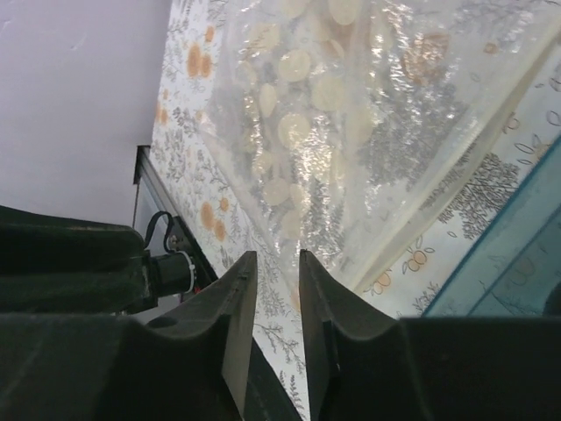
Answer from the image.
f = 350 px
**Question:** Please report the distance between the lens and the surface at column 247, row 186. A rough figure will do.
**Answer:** 40 cm

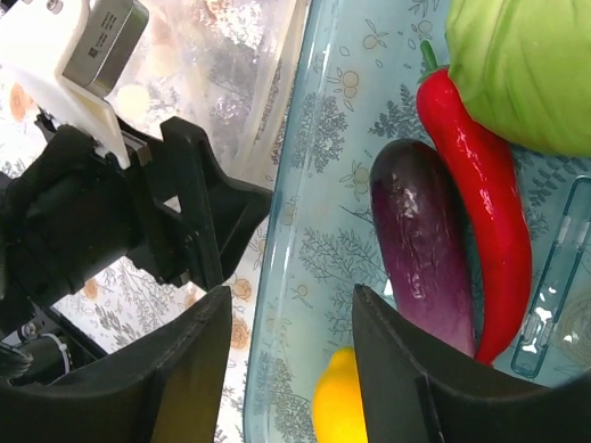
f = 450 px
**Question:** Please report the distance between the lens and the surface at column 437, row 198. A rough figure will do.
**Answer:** 22 cm

